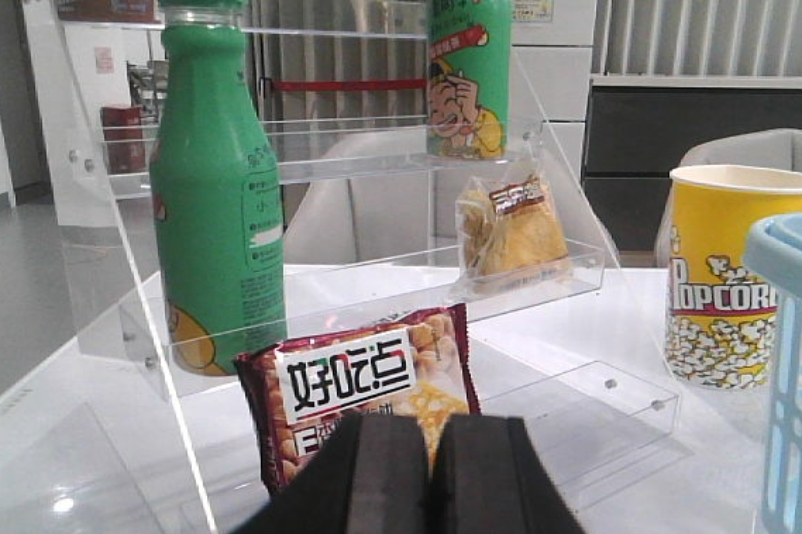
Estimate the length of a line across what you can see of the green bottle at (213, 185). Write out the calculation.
Actual span: about 6.3 cm
Edges: (151, 191), (278, 179)
Apparent span = sqrt((278 - 151)^2 + (191 - 179)^2) = 128 px
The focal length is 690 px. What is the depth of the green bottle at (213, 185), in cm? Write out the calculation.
Depth = focal length * actual span / apparent span = 690 * 6.3 / 128 = 34.0 cm
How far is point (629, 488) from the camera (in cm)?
45.8
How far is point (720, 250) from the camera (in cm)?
55.1
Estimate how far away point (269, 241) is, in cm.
37.0
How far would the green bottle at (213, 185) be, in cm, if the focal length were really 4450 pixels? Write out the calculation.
Depth = focal length * actual span / apparent span = 4450 * 6.3 / 128 = 219.0 cm
